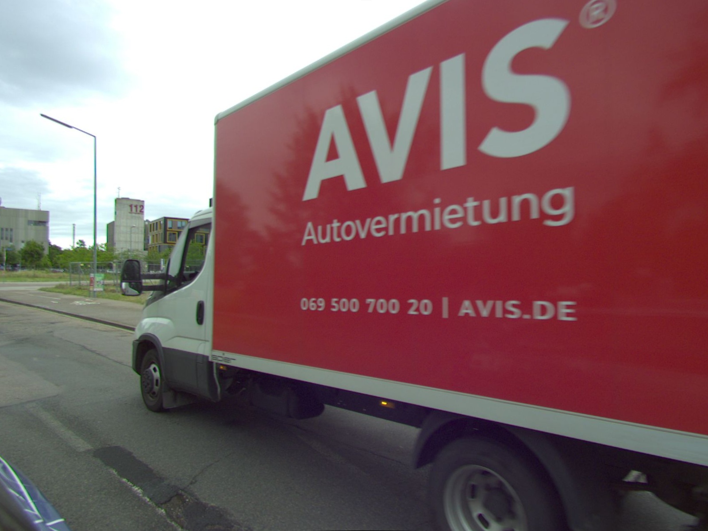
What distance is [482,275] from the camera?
209cm

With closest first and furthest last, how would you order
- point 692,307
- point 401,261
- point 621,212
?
point 692,307
point 621,212
point 401,261

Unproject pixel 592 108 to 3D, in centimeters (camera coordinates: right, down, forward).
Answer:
(99, -63, 179)

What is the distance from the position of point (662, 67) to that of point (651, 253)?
0.67m

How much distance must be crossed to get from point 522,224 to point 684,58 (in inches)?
32.3

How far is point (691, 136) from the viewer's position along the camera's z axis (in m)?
1.53

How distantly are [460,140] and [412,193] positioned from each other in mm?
385

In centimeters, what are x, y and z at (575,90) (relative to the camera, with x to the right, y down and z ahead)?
(95, -72, 184)

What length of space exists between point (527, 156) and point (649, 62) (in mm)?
550

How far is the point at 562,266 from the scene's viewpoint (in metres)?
1.83

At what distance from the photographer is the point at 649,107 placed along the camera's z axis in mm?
1629

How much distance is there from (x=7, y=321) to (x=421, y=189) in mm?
15896

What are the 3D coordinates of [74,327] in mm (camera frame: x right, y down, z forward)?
(-7591, 1650, 12348)

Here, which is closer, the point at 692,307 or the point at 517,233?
the point at 692,307

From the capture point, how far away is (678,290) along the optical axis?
1.54m

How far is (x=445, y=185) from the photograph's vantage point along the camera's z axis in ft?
7.51

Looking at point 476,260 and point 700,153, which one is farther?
point 476,260

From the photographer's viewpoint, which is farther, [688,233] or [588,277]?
[588,277]

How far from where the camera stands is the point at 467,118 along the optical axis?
7.19 ft

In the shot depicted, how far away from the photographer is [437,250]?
2315 mm

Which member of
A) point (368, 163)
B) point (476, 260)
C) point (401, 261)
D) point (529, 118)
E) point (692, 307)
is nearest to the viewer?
point (692, 307)

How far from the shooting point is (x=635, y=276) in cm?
165

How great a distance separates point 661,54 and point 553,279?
0.92 meters
